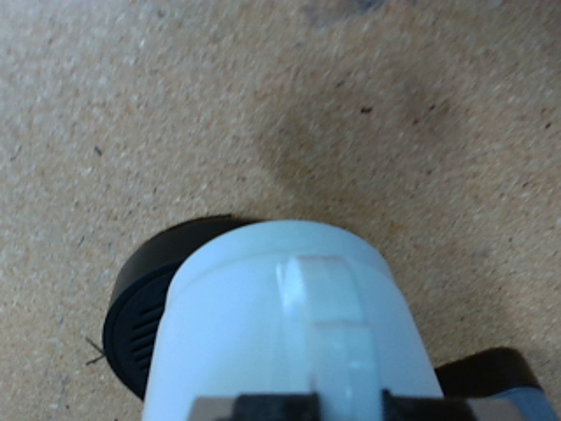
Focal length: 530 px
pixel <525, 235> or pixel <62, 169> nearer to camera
Pixel <62, 169>

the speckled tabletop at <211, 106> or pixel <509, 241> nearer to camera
The speckled tabletop at <211, 106>

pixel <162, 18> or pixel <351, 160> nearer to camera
Pixel <162, 18>

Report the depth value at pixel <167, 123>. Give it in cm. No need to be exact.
Approx. 23 cm

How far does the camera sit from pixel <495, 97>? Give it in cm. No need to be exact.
Approx. 24 cm

